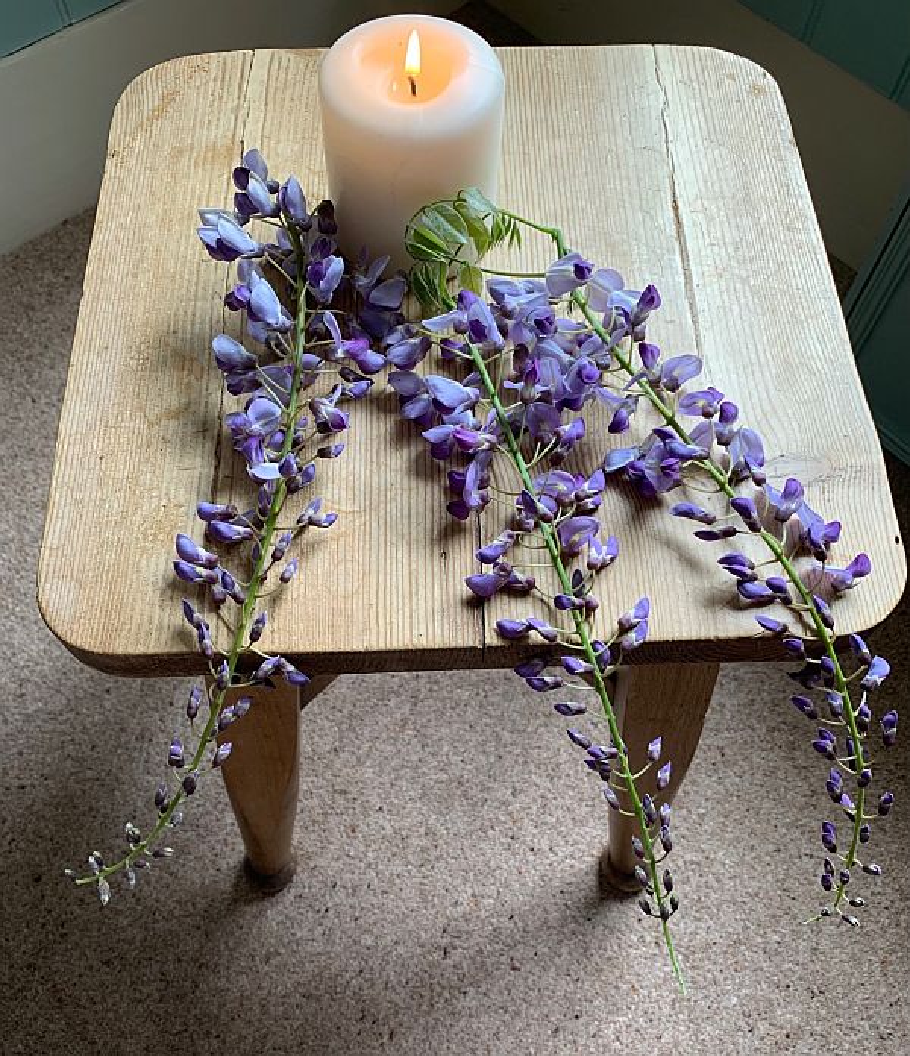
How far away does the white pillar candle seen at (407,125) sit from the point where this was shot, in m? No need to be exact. Approx. 0.74 m.
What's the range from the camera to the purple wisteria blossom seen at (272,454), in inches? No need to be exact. Approx. 29 in.
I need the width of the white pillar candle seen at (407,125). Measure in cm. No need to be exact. Approx. 8 cm.
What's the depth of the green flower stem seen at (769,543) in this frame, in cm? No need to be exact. Approx. 71 cm.
